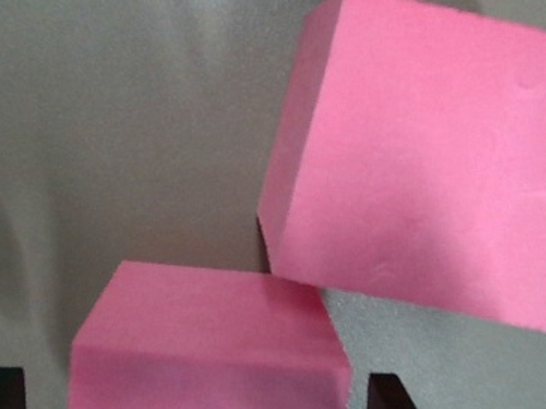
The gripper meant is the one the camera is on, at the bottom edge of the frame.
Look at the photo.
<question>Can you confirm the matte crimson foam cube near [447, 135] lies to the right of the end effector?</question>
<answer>Yes</answer>
